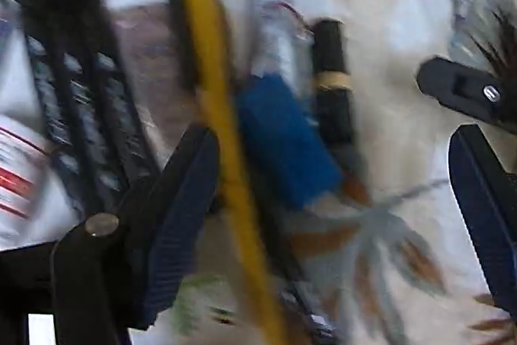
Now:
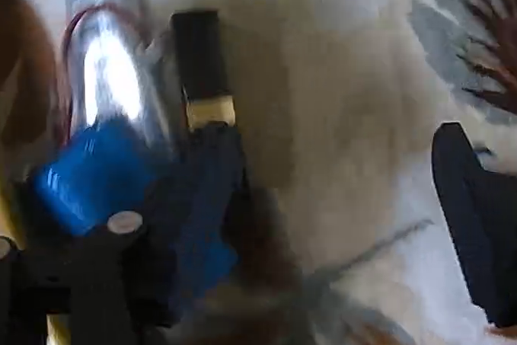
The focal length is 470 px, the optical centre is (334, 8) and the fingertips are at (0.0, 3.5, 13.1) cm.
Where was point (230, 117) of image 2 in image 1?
[347, 88]
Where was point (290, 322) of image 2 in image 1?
[364, 230]
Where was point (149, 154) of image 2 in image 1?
[297, 103]
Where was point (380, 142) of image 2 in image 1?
[425, 123]
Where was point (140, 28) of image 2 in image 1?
[300, 23]
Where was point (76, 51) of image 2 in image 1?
[260, 30]
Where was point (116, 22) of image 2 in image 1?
[287, 16]
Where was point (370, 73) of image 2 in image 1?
[421, 81]
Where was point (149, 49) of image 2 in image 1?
[302, 37]
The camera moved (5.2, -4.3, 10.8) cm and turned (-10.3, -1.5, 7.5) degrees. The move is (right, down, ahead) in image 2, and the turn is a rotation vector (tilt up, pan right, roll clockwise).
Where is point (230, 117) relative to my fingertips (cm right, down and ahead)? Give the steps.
In image 1: (347, 88)
Lens distortion: small
Corrected for the turn = (347, 88) rotated by (10.3, 1.5, -7.5) degrees = (364, 0)
Parallax in x = 364 − 230 = 134 px
Pixels from centre = 364 − 334 = 30 px
Depth = (focal length × move right − pixels from centre × move ahead) / parallax = (470 × 5.2 − 30 × 10.8) / 134 = (2444 − 324) / 134 = 2120 / 134 = 15.8 cm
Right of the camera ≈ -3.6 cm
Down from the camera ≈ 3.8 cm
Offset = (right, down, depth) − fingertips = (-3.6, 3.8, 15.8) − (0.0, 3.5, 13.1) = (-3.6, 0.3, 2.7) cm
Between the fingers? no
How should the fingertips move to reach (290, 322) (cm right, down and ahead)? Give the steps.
In image 1: (364, 230)
Lens distortion: too large to triangulate
Depth by eye ≈ 14.8 cm
Right of the camera ≈ -1.6 cm
Down from the camera ≈ 11.8 cm
Offset = (right, down, depth) − fingertips = (-1.6, 11.8, 14.8) − (0.0, 3.5, 13.1) = (-1.6, 8.3, 1.7) cm
Between the fingers? no
